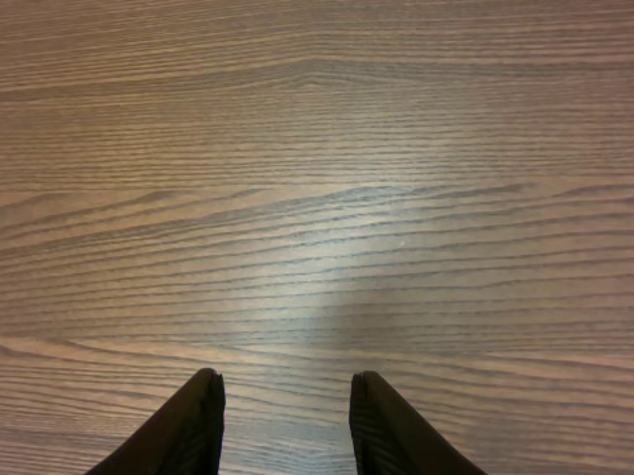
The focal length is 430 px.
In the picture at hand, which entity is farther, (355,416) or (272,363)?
(272,363)

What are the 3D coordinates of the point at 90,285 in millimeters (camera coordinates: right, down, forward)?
(-182, 39, 331)

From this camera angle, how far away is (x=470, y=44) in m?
0.33

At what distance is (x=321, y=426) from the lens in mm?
311

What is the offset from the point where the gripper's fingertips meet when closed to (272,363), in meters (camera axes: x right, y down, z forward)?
(-0.026, 0.059, 0.222)

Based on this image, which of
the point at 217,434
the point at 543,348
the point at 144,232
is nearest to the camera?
the point at 217,434

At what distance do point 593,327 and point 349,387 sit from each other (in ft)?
0.56

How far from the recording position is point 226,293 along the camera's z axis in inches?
12.73

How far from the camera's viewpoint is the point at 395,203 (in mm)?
320

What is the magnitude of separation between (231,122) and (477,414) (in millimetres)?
280

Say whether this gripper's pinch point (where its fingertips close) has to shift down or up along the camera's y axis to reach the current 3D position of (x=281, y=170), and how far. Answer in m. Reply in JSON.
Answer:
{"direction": "up", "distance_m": 0.086}

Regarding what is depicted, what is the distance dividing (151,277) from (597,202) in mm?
330

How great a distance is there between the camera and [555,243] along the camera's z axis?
1.017ft

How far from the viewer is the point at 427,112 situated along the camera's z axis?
1.062 ft

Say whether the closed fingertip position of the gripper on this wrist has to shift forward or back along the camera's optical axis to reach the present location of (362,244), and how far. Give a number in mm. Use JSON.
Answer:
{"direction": "forward", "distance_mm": 225}

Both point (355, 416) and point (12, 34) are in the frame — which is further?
point (12, 34)

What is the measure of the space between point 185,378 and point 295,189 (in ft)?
0.55

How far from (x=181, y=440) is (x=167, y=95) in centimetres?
32.9

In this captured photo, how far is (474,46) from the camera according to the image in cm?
32.5

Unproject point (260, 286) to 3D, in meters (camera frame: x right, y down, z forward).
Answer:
(-0.043, 0.037, 0.322)

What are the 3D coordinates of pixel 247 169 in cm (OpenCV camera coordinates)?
(-5.4, -5.3, 33.0)

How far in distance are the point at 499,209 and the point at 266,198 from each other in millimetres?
170

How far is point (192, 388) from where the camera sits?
0.263 ft

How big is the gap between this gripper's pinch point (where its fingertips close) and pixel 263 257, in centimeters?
23.2

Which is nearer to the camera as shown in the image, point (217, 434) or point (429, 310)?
point (217, 434)

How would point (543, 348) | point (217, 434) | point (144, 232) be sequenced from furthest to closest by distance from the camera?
point (144, 232) → point (543, 348) → point (217, 434)

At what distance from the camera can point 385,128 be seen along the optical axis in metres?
0.33
